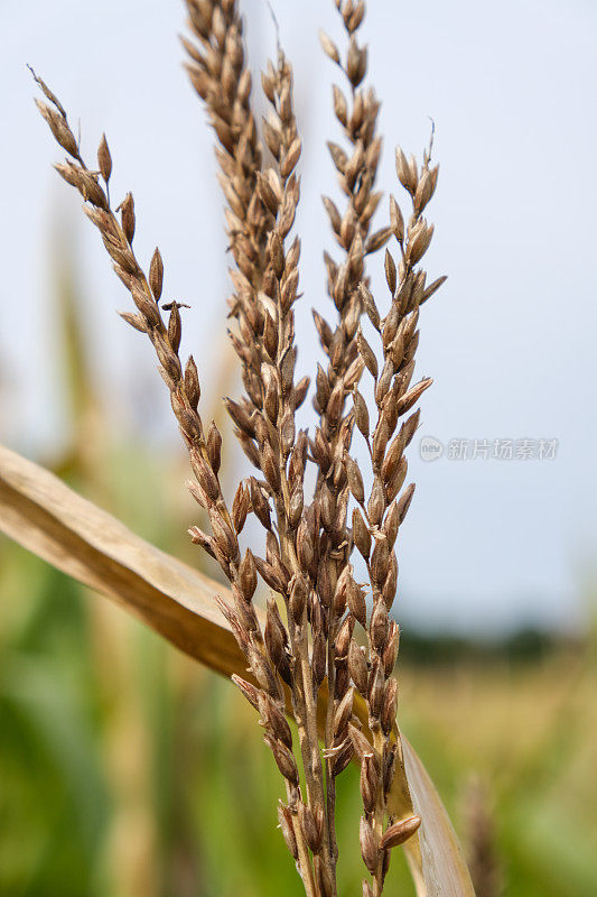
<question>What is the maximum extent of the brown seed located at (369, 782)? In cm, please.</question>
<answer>1.0 centimeters</answer>
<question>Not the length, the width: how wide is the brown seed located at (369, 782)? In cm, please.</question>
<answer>0.3 centimeters</answer>
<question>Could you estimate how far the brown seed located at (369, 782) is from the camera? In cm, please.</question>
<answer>21.5 centimeters</answer>
